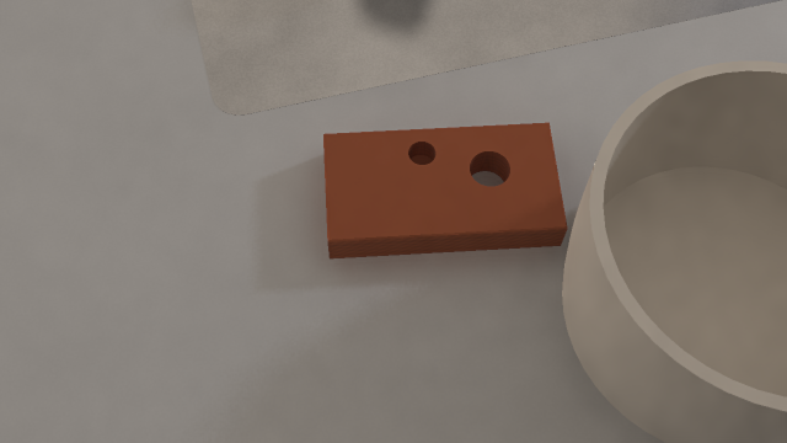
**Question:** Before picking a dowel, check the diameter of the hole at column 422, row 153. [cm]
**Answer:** 0.9

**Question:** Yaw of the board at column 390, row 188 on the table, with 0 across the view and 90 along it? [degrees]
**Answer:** 4

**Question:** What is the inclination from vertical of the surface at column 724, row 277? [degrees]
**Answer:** 90

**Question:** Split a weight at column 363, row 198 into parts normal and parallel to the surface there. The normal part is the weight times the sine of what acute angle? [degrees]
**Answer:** 90

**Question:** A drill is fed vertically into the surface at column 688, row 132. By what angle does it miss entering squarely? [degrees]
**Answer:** 87

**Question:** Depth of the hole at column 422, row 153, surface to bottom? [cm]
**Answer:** 0.9

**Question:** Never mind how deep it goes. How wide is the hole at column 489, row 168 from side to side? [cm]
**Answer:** 1.3

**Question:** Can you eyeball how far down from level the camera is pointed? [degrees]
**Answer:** 63

